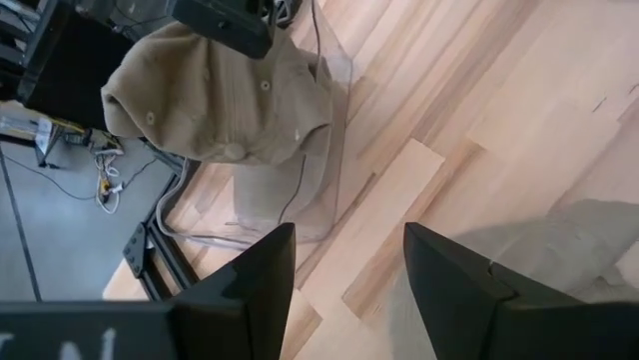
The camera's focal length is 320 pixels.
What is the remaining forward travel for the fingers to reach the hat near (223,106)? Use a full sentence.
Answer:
Moving straight along its axis, the tool tip reaches the level of the hat near (223,106) after 7.1 in.
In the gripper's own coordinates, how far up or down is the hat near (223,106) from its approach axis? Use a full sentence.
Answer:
The TCP, moving up or down in the tool frame to center on the hat near (223,106), needs to go 0.9 in up.
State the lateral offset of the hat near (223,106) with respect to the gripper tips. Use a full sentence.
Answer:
The left-right offset of the hat near (223,106) with respect to the end effector is 3.7 in to the left.
